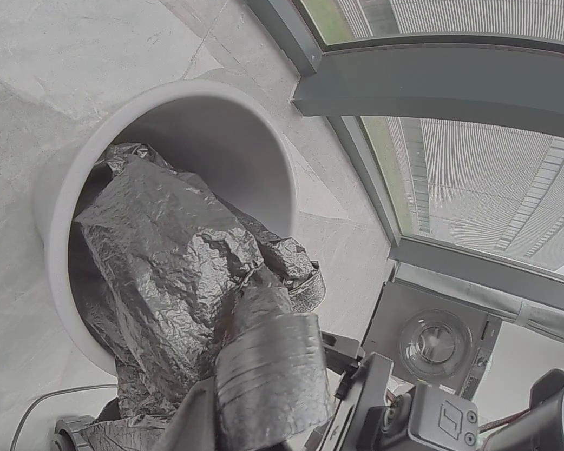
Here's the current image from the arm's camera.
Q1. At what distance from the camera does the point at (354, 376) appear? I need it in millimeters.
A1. about 171 millimeters

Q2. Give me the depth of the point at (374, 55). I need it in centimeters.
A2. about 55.6 centimeters

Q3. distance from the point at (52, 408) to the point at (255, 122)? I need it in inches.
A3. about 20.0 inches

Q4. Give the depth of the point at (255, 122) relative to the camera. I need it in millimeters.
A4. about 213 millimeters

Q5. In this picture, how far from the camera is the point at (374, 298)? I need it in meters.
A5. about 1.877 meters

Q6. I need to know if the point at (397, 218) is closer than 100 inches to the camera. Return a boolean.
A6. true

